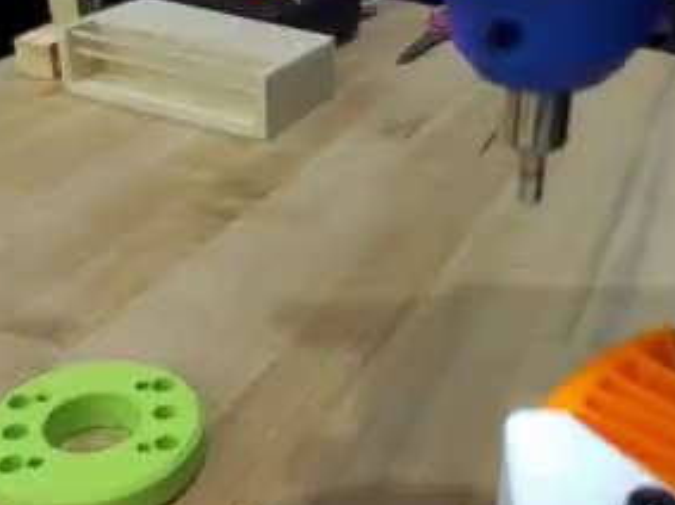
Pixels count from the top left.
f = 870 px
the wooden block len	21.3 cm
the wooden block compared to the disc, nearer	the disc
